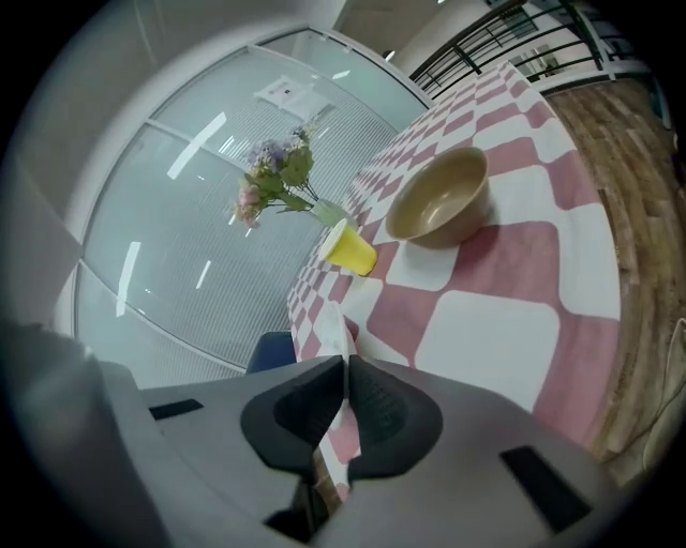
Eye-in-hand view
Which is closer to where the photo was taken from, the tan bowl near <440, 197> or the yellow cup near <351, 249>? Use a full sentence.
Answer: Between the tan bowl near <440, 197> and the yellow cup near <351, 249>, the one more in the foreground is the tan bowl.
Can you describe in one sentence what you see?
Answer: My gripper is over a table with a checkered cloth, on which there are a bowl, a cup and some flowers, next to a large glass partition.
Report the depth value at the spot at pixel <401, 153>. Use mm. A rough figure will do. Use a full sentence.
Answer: In this image, the depth of the spot at pixel <401, 153> is roughly 459 mm.
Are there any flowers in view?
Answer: Yes, there is a bunch of flowers with green leaves.
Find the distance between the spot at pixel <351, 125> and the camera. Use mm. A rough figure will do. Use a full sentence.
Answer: Measured from the camera, the spot at pixel <351, 125> is 1027 mm away.
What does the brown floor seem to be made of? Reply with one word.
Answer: Wood
